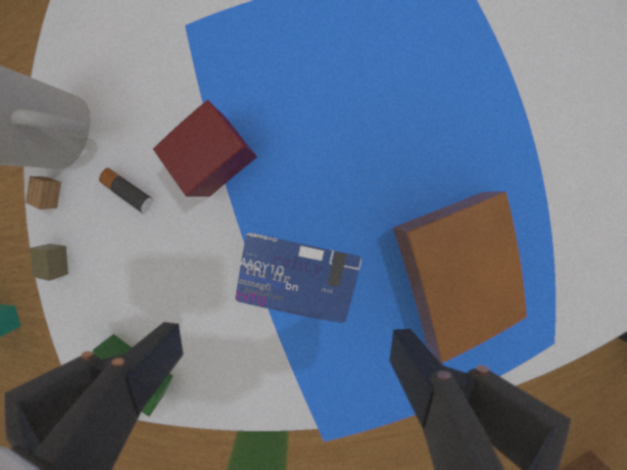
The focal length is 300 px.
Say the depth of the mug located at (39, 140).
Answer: Around 0.143 m.
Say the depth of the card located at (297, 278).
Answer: Around 0.214 m.
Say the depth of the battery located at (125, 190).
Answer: Around 0.190 m.
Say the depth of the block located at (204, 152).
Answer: Around 0.157 m.
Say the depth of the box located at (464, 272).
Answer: Around 0.183 m.
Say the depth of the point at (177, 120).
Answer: Around 0.198 m.
